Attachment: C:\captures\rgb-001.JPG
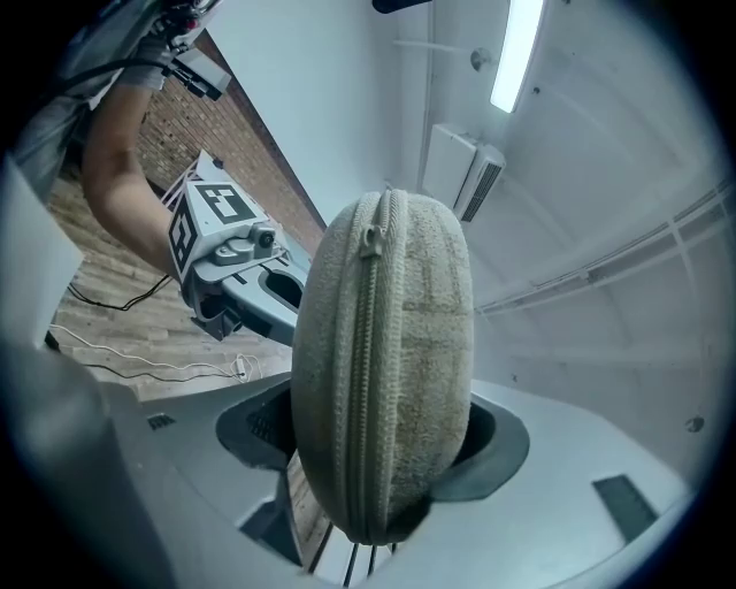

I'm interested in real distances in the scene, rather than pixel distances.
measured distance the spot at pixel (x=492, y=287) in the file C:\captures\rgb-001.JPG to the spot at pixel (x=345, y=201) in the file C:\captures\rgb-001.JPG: 11.0 feet
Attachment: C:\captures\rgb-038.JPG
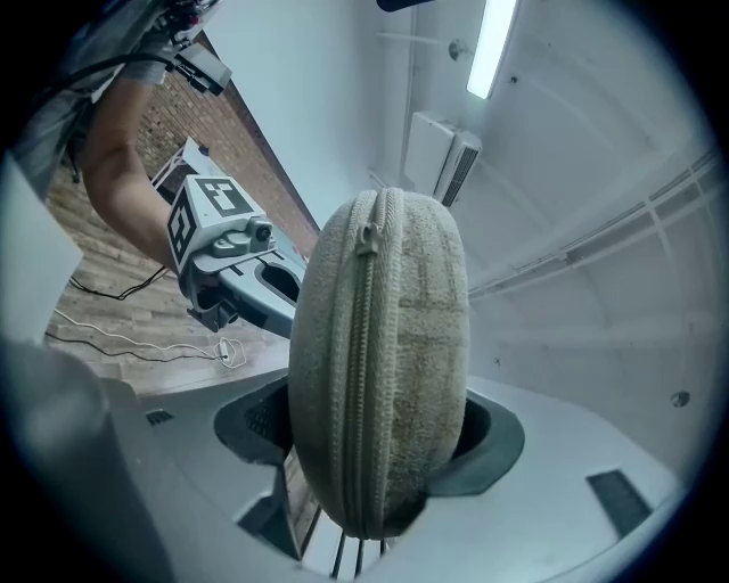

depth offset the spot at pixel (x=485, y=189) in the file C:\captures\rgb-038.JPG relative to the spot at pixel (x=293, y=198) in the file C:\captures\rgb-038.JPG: -3.5 feet
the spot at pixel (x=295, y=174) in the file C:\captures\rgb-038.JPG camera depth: 8.1 feet
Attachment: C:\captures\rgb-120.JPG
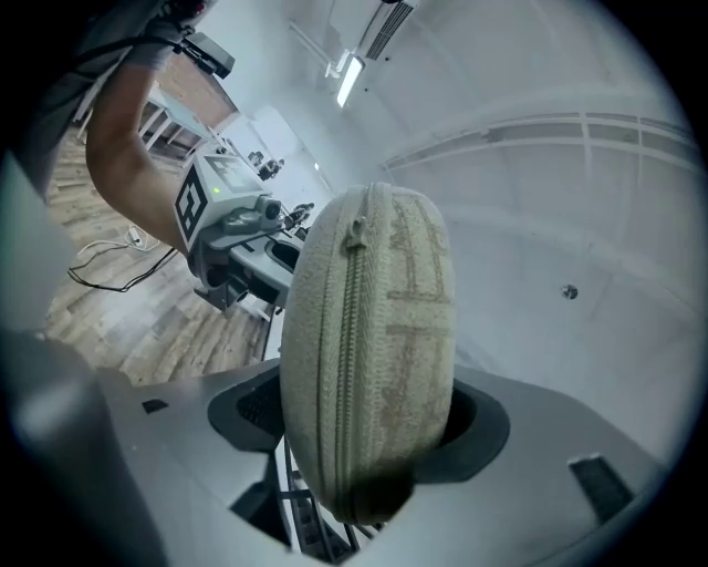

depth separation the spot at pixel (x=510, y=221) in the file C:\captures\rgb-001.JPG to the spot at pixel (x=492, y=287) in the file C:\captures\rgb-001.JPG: 3.7 feet
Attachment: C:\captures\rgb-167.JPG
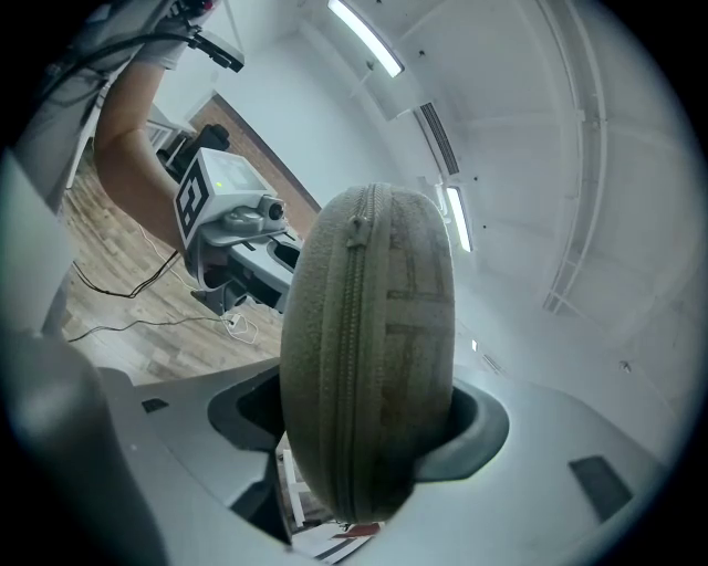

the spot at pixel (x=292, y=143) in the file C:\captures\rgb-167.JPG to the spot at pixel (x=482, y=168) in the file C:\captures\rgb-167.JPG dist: 10.2 feet
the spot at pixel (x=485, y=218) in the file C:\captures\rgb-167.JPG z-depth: 7.7 feet
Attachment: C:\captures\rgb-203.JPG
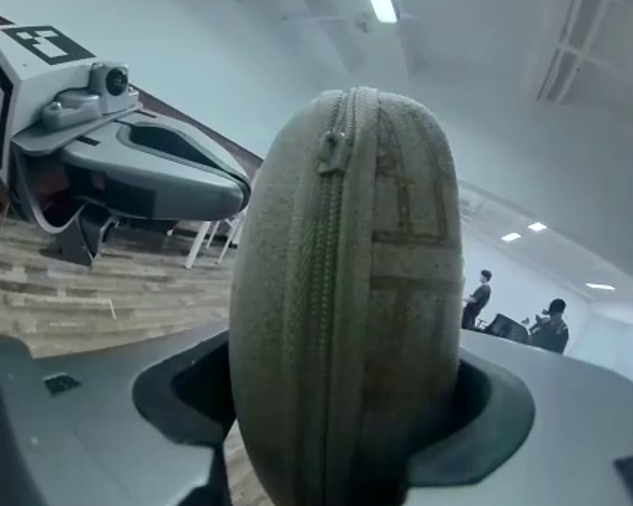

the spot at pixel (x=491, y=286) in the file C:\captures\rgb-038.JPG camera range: 9.0 feet
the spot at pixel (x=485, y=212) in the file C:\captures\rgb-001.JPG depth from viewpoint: 7.1 feet
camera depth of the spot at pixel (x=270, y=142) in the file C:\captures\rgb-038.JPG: 5.9 feet
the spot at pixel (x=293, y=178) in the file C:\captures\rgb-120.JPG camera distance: 24.4 feet
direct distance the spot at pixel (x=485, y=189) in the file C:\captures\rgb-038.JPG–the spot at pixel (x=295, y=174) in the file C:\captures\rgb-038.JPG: 9.5 feet
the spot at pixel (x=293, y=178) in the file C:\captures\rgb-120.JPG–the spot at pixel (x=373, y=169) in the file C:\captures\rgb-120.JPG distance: 17.9 feet
